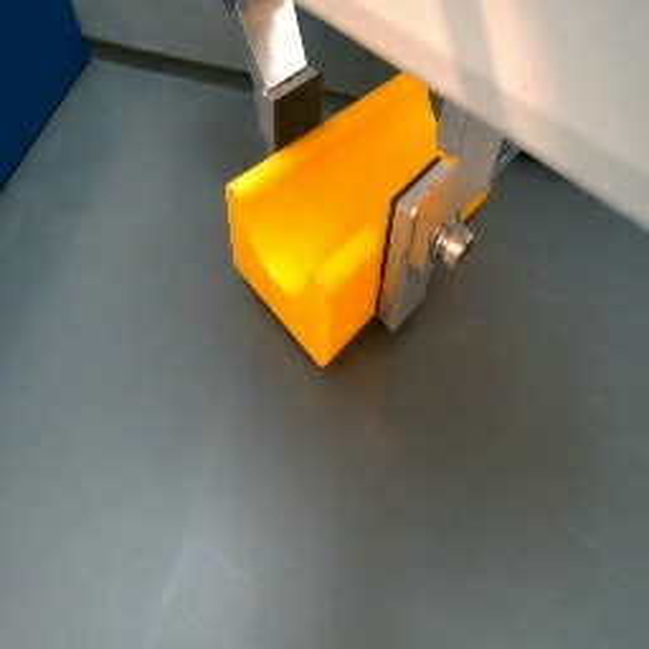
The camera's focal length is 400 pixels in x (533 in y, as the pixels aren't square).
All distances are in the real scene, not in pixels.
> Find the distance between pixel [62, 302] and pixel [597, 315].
0.200 m.
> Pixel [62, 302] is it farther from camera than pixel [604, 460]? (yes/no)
Yes.
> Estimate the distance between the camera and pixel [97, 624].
0.096 m.
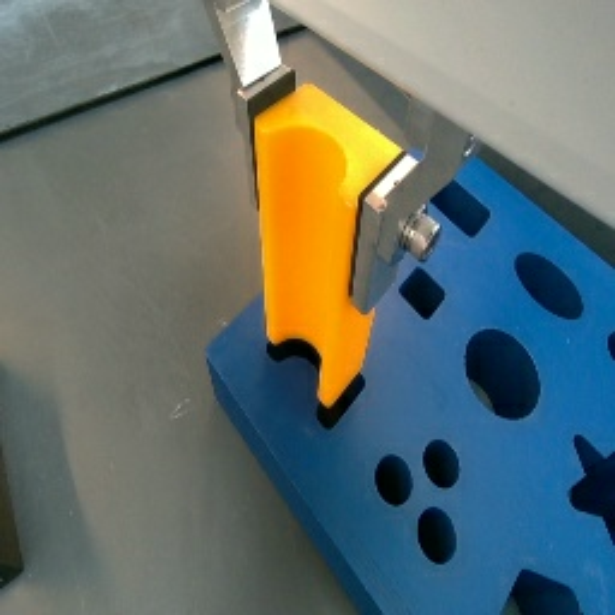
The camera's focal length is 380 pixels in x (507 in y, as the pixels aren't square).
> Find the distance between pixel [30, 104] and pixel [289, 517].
0.353 m.
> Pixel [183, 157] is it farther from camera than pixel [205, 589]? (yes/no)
Yes.
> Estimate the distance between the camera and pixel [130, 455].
0.232 m.
